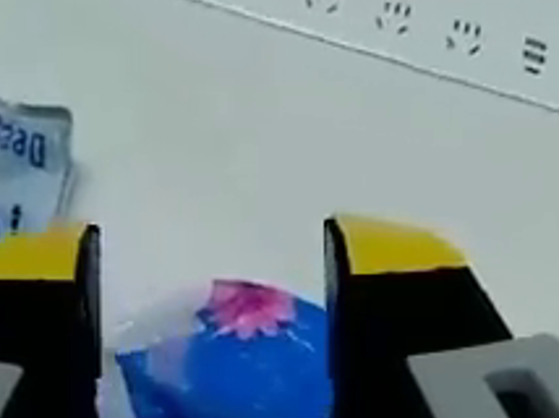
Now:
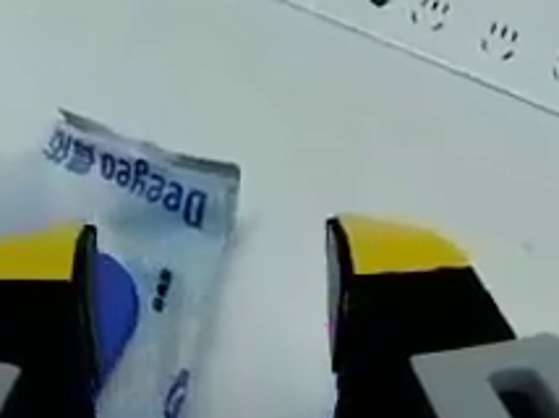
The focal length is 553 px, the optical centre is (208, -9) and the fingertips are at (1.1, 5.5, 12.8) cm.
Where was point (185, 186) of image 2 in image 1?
[28, 132]
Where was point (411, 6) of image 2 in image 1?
out of view
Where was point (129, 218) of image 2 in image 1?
out of view
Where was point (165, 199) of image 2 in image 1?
[14, 145]
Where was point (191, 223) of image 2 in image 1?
[36, 164]
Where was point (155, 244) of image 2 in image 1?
[9, 185]
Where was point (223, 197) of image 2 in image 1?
[58, 138]
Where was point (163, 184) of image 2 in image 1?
[12, 132]
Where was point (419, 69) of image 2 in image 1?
[252, 29]
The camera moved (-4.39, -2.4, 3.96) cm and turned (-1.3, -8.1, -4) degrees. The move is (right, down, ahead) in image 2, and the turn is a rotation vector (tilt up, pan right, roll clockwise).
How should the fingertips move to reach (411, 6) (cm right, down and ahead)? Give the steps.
Match in image 1: out of view, so can't triangulate
Estimated depth: about 29.1 cm
Right of the camera: about 11.2 cm
Down from the camera: about 0.8 cm
Offset = (right, down, depth) - fingertips = (11.2, 0.8, 29.1) - (1.1, 5.5, 12.8) = (10.1, -4.7, 16.3) cm
Would the fingertips close on that exact spot? no
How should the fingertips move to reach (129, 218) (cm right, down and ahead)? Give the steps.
Match in image 1: out of view, so can't triangulate
Estimated depth: about 21.5 cm
Right of the camera: about -3.3 cm
Down from the camera: about 9.5 cm
Offset = (right, down, depth) - fingertips = (-3.3, 9.5, 21.5) - (1.1, 5.5, 12.8) = (-4.4, 4.0, 8.7) cm
Would the fingertips close on that exact spot? no
